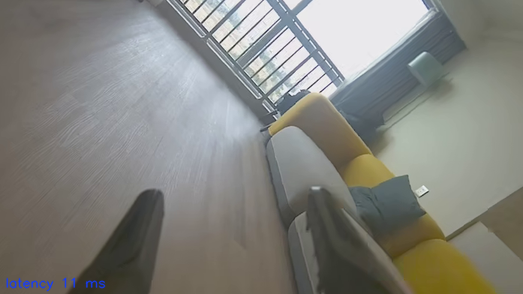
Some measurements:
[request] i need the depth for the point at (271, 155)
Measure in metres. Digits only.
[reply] 2.58
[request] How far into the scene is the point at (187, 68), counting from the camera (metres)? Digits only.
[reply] 2.66
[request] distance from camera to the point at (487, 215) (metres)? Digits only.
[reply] 2.09
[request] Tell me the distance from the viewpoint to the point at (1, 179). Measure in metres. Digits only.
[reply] 0.75
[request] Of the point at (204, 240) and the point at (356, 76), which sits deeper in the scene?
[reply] point at (356, 76)
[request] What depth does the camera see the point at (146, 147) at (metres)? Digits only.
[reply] 1.38
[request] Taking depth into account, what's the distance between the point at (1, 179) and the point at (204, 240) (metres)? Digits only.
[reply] 0.66
